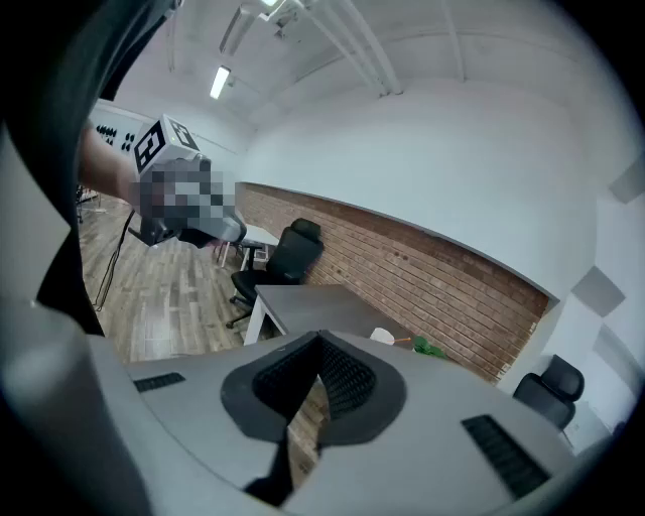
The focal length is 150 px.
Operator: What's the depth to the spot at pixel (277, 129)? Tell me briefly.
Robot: The estimated depth of the spot at pixel (277, 129) from the camera is 242.0 cm.
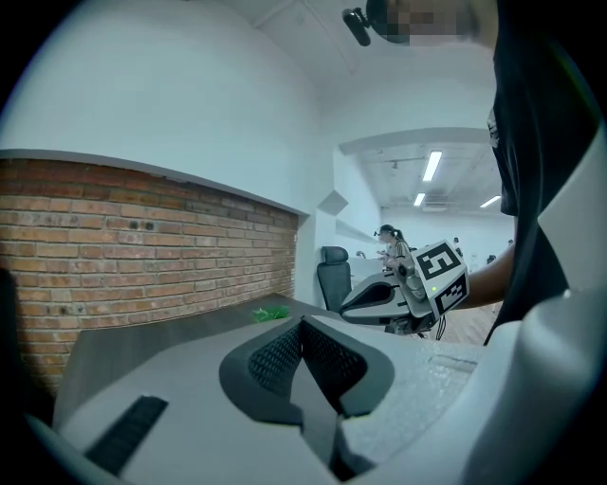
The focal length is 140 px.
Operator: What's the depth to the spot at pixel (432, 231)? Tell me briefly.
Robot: The estimated depth of the spot at pixel (432, 231) from the camera is 460.6 cm.
